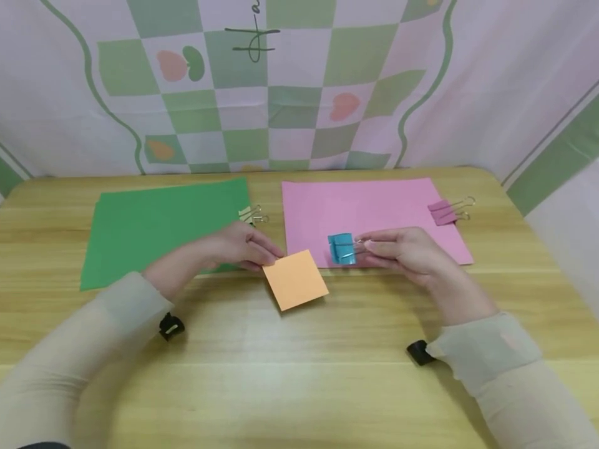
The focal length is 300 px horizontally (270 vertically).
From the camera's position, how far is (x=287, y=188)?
1.962ft

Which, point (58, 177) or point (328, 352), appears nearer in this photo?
point (328, 352)

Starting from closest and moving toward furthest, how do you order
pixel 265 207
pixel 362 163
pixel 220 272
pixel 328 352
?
pixel 328 352
pixel 220 272
pixel 265 207
pixel 362 163

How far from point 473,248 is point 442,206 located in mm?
95

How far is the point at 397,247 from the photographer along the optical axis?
0.432 metres

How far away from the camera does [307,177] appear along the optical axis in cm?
63.2

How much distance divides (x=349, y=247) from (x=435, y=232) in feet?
0.664

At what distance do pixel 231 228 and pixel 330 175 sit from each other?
31.9 cm

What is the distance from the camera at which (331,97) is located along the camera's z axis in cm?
48.2

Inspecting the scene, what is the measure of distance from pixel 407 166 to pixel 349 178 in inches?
5.13

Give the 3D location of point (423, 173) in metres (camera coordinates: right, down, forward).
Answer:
(0.250, -0.117, 0.654)

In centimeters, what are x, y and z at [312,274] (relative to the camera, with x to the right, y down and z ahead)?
(1.8, 8.0, 44.1)

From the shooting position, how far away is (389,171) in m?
0.660

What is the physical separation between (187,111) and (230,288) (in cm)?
33.7

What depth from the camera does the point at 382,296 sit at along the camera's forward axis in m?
0.480

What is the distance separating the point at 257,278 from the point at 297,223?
13.8cm

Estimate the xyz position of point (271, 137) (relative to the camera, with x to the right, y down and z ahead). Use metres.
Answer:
(-0.053, -0.184, 0.562)

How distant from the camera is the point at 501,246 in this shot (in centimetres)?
56.3

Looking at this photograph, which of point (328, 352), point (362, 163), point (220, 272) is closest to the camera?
point (328, 352)

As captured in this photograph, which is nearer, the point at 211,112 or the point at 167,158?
the point at 211,112

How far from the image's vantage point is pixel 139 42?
1.217 ft

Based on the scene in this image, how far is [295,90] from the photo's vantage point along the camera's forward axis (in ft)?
1.541
